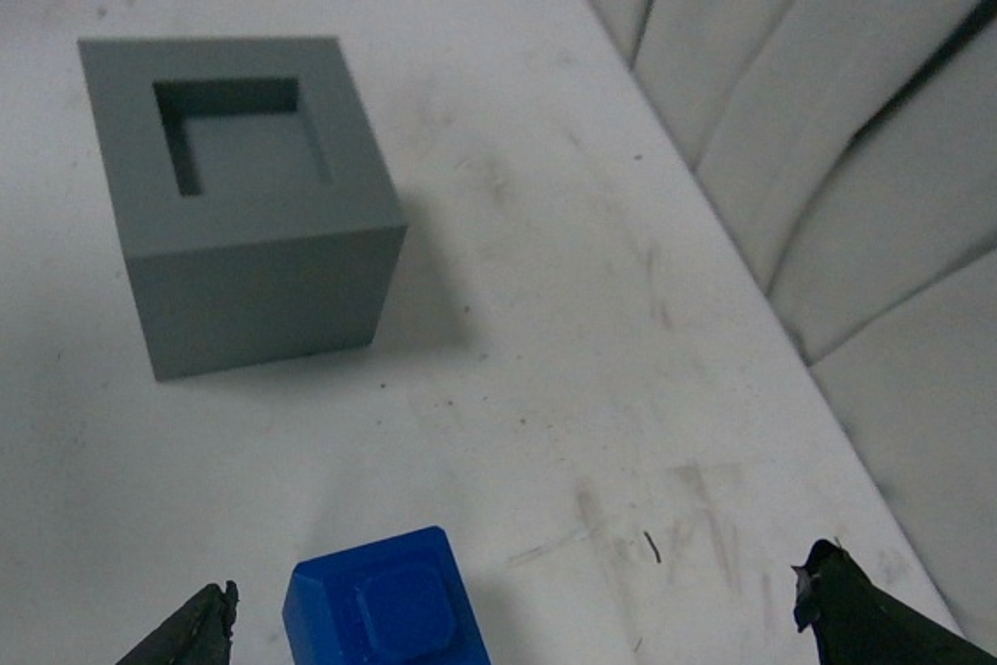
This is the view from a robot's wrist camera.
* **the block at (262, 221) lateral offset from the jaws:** 6.2 cm to the left
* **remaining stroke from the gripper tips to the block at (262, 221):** 14.9 cm
